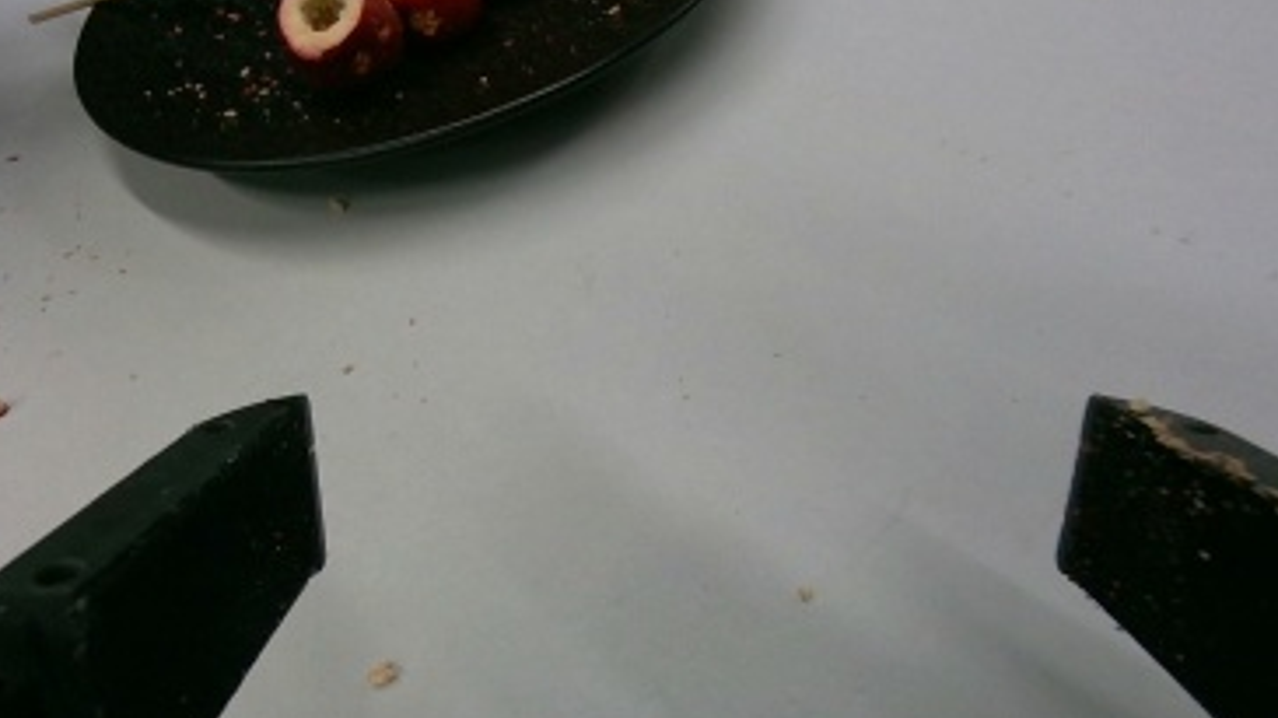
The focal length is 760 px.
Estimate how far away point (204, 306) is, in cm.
18.2
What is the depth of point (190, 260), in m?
0.194
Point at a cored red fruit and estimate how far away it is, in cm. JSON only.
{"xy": [337, 15], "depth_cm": 19.6}
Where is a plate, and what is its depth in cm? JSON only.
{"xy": [194, 92], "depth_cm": 21.4}
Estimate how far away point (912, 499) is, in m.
0.125
